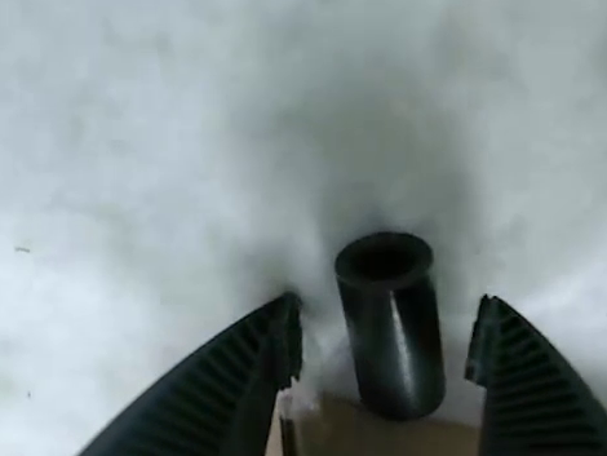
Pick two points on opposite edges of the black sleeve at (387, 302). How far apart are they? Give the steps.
Actual size ≈ 4.6 cm
Edges: (380, 233), (400, 421)
Size in the image = sqrt((400 - 380)^2 + (421 - 233)^2) = 189 px
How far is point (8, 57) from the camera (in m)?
0.099
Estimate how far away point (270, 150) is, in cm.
11.5
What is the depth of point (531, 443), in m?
0.089
